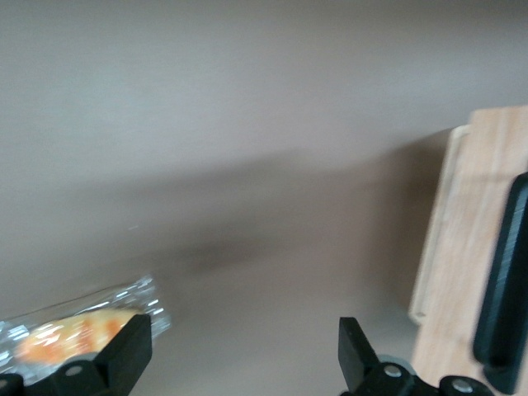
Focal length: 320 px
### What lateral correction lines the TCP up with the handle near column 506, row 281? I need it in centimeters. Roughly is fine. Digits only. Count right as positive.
24

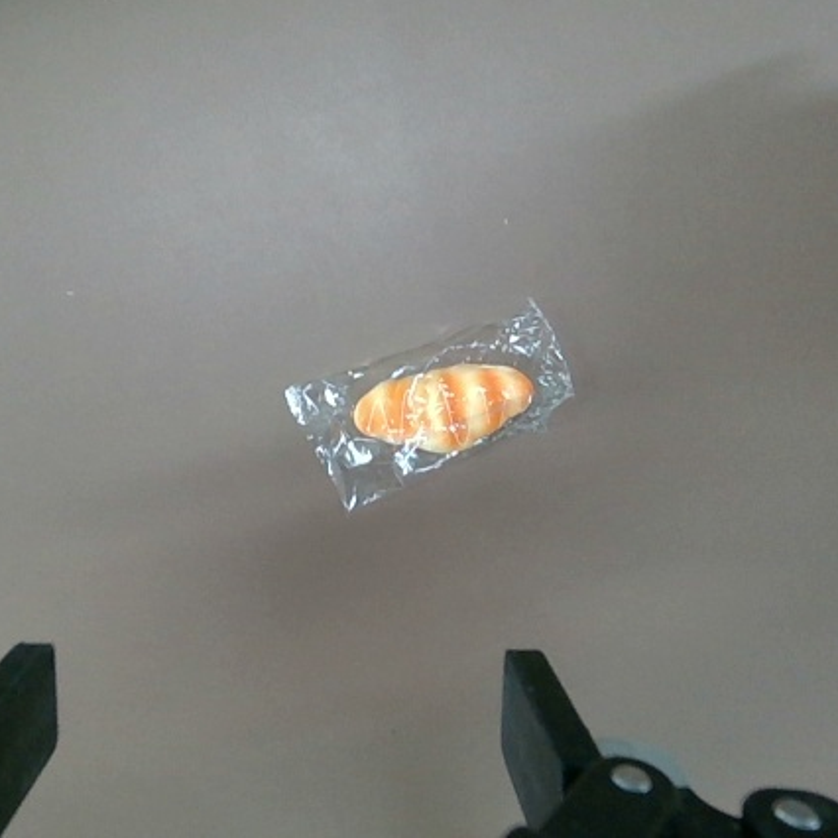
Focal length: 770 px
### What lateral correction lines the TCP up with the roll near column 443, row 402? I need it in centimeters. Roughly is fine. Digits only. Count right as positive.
10

